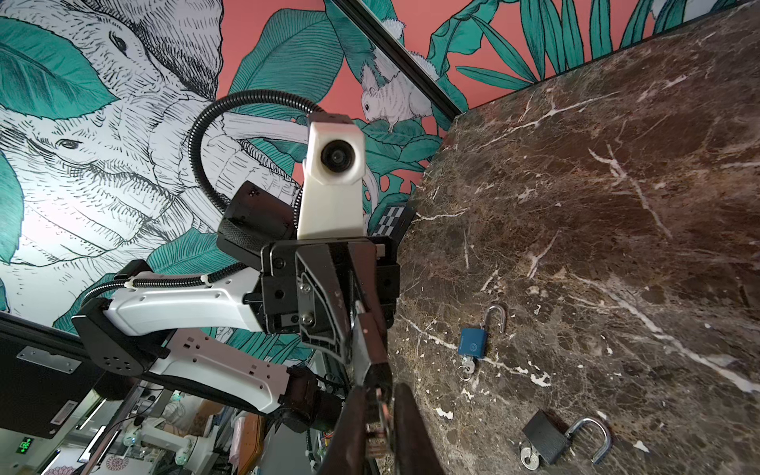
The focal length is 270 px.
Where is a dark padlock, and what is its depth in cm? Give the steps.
Pixel: (547, 439)
Opposite edges: (534, 448), (556, 427)
Size in the image = √((556 - 534)² + (448 - 427)²) = 30 px
Actual size ≈ 2.8 cm
Depth = focal length × actual size / size in the image = 270 × 2.8 / 30 = 25.2 cm
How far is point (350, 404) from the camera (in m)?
0.078
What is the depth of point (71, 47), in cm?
53.4
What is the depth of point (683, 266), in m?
0.237
